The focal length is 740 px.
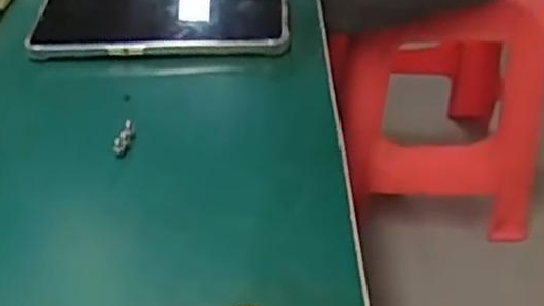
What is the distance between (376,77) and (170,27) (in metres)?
0.651

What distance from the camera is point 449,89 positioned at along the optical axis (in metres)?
1.605

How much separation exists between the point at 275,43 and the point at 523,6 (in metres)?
0.775

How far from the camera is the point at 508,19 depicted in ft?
3.734

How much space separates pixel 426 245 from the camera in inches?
52.33

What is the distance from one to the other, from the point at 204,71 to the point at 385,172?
2.790ft

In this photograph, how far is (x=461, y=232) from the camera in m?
1.373

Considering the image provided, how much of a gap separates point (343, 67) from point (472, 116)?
2.042 feet

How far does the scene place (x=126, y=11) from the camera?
0.540 m

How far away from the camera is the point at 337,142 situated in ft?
1.290

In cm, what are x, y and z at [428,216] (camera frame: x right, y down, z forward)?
(27.0, 11.1, 136.6)

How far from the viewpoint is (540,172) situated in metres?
1.355

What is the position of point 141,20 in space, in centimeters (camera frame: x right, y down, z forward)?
(-9.8, -10.0, 54.6)

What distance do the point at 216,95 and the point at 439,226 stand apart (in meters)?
0.993

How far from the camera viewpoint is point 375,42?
1.099 metres

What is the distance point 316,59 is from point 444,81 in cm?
116.0

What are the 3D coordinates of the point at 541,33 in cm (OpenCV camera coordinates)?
(40.2, -18.2, 118.9)

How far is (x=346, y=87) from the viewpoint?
115.1 cm
